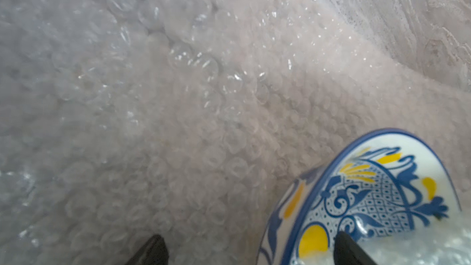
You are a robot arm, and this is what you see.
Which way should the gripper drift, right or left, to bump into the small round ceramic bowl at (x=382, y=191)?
right
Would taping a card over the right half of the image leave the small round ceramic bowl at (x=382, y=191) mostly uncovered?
no
